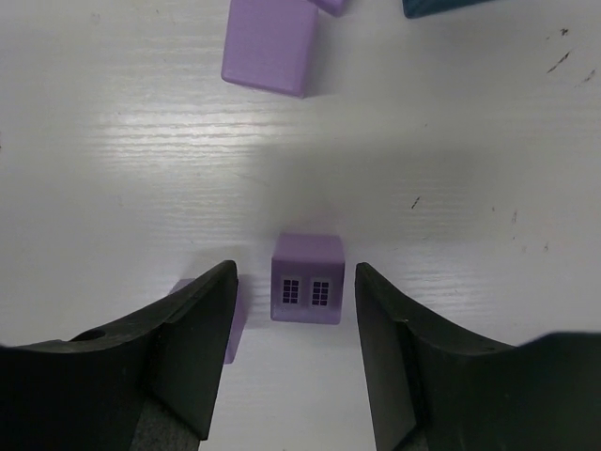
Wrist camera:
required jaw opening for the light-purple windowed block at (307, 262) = 2.9 cm.
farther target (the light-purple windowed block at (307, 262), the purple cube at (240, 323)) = The purple cube.
